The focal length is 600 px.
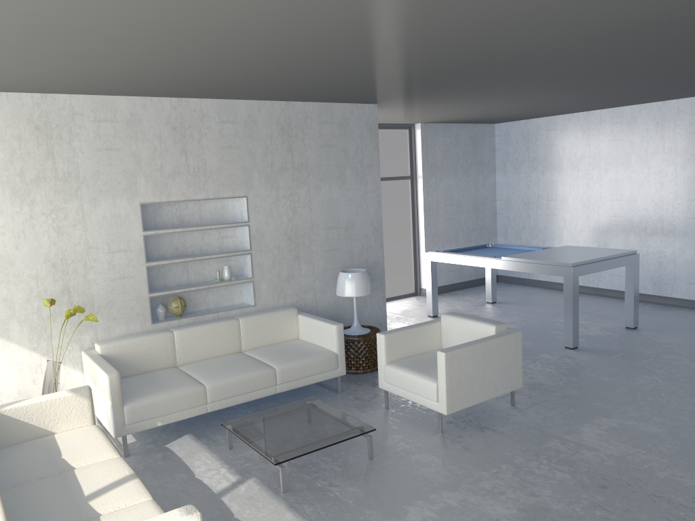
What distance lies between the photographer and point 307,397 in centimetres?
499

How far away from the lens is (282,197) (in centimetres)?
549

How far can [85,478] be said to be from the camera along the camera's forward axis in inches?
117

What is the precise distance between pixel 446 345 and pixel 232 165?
7.76 ft

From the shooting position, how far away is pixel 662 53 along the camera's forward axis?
4.04 meters

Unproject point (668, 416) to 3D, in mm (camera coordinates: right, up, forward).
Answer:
(2262, -1099, 4245)

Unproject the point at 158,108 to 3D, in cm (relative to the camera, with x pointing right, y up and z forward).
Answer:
(-150, 121, 479)

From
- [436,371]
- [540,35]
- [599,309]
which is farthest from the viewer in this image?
[599,309]

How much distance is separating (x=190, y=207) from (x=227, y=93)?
1046 mm

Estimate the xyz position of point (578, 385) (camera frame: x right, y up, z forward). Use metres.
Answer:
(1.89, -1.03, 4.93)

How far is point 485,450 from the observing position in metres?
3.87

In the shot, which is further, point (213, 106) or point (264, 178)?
point (264, 178)

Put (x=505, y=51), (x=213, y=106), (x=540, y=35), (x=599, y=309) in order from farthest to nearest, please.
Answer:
(x=599, y=309), (x=213, y=106), (x=505, y=51), (x=540, y=35)

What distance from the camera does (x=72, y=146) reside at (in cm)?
446

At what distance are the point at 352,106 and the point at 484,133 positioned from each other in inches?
157

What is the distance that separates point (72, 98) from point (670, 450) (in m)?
4.73

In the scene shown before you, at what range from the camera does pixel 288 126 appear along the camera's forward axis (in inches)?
215

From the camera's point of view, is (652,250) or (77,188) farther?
(652,250)

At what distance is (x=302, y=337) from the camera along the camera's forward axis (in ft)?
17.7

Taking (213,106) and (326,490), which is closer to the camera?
(326,490)

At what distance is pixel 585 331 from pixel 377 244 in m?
2.48

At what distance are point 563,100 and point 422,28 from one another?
4.17m

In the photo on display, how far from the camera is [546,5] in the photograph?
2.69 m
